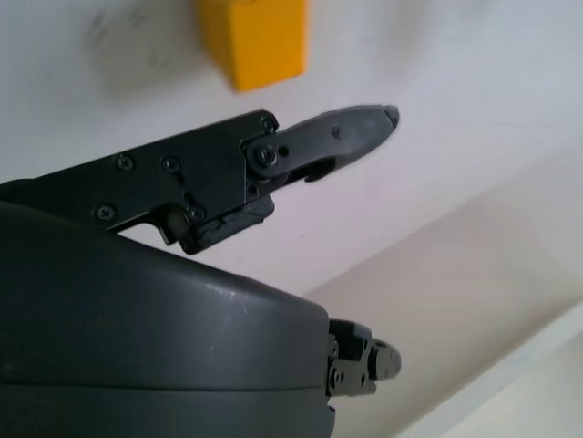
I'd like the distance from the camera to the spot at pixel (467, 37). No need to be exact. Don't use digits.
Three hundred thirty-seven millimetres
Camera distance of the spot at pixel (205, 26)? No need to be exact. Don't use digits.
Two hundred three millimetres
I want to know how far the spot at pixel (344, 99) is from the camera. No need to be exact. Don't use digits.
Three hundred twenty millimetres
